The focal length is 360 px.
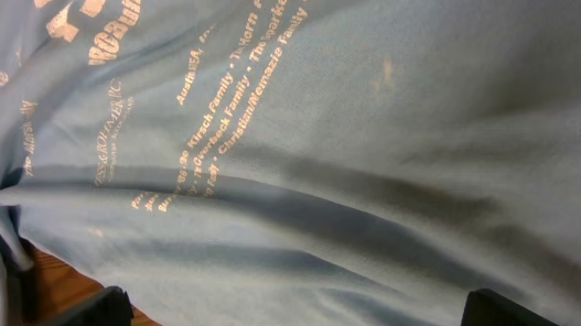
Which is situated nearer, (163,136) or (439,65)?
(439,65)

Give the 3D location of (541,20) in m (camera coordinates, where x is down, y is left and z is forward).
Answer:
(-0.049, -0.086, 0.121)

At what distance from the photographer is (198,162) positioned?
0.646 feet

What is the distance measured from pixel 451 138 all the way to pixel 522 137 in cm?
2.5

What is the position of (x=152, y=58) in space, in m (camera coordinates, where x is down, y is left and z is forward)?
(-0.053, 0.071, 0.186)

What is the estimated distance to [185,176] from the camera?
0.669 feet

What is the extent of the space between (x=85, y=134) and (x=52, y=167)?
4.7 centimetres

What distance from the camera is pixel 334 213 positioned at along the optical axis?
0.576ft

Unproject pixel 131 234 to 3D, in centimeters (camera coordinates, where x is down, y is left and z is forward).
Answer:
(4.7, 10.5, 23.7)

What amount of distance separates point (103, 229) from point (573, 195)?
26.6cm

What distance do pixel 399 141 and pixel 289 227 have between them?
0.241 ft

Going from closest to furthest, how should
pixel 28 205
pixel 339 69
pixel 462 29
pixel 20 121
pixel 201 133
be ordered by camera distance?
pixel 462 29
pixel 339 69
pixel 201 133
pixel 20 121
pixel 28 205

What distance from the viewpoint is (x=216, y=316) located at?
234 millimetres

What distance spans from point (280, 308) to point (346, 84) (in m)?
0.14

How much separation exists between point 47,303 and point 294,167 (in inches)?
11.19

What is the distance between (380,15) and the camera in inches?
5.52

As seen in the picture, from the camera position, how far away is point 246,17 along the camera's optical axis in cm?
16.0

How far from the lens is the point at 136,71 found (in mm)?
193

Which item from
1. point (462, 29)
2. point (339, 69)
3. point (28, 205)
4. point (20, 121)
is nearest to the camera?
point (462, 29)

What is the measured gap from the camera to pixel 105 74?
201 mm

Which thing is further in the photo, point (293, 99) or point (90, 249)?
point (90, 249)

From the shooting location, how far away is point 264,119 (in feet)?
0.57
